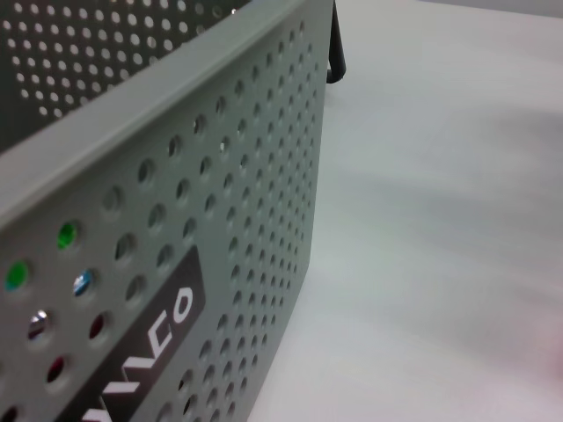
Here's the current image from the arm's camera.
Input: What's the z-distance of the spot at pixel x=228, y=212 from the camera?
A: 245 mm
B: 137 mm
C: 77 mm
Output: B
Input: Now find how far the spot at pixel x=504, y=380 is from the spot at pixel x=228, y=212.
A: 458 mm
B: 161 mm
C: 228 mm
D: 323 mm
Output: B
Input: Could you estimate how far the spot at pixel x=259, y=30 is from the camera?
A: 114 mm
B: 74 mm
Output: A
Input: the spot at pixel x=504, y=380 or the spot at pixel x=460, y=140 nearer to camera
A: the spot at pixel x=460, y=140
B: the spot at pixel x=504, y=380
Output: B
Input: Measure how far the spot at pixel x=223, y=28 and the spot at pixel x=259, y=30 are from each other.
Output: 8 mm.
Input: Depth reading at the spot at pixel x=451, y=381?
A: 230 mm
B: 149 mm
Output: A
